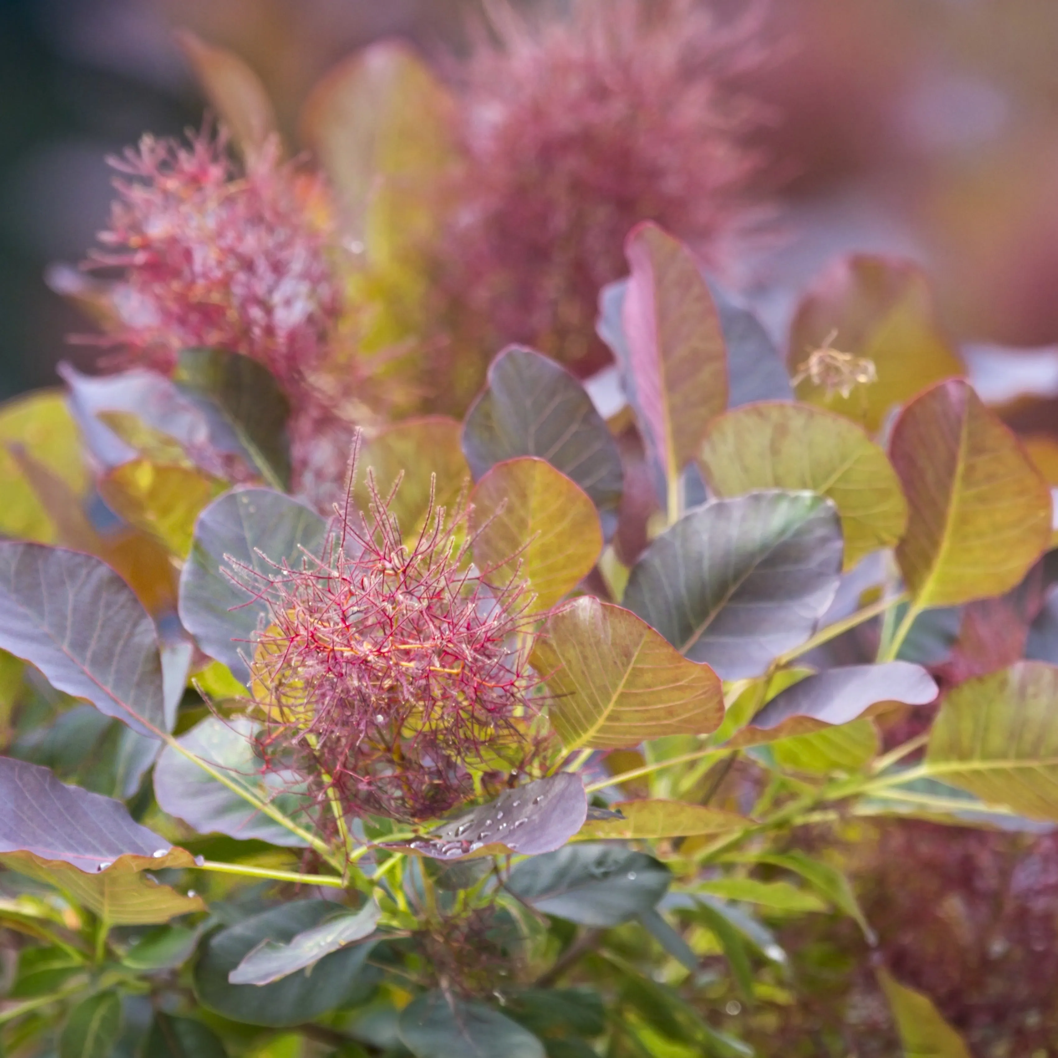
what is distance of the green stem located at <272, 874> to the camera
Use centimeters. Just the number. 41.4
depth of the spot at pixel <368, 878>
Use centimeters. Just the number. 42.5
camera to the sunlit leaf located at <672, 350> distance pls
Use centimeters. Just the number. 48.0
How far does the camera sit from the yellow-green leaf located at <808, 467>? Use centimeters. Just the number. 44.8
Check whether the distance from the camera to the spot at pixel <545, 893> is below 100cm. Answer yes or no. Yes.
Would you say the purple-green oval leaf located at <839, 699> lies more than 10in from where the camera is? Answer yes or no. Yes.
